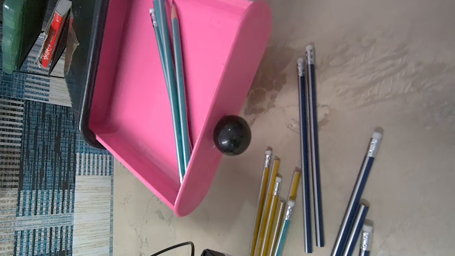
the black knob seen at (x=232, y=135) real width - 30 mm
the black knob seen at (x=232, y=135) depth estimate - 182 mm
